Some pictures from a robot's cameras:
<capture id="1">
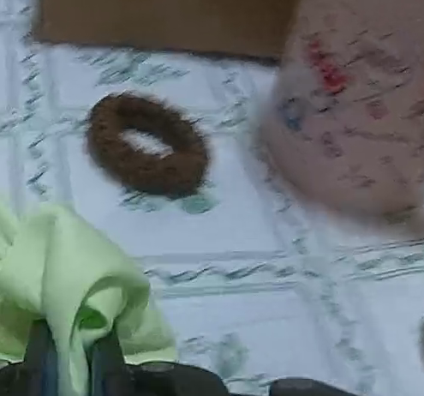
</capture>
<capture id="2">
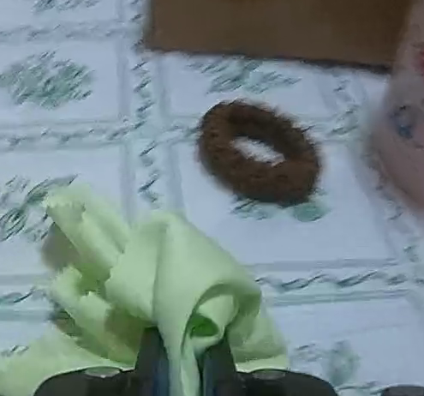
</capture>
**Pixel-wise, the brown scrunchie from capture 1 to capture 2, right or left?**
right

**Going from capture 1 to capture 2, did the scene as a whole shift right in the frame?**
yes

